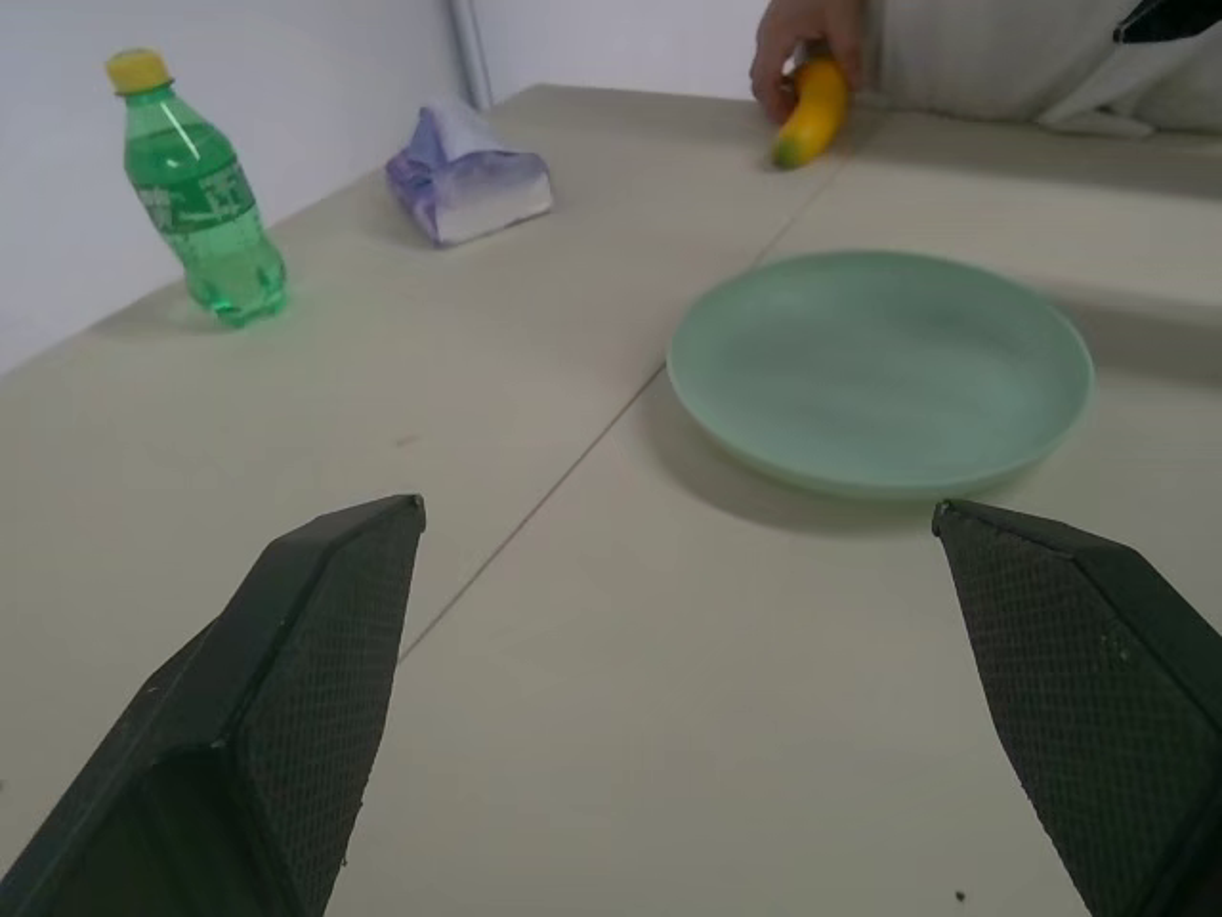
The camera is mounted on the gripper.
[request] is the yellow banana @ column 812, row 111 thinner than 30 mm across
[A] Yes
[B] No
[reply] B
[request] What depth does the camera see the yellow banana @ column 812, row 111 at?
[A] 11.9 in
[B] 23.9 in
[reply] B
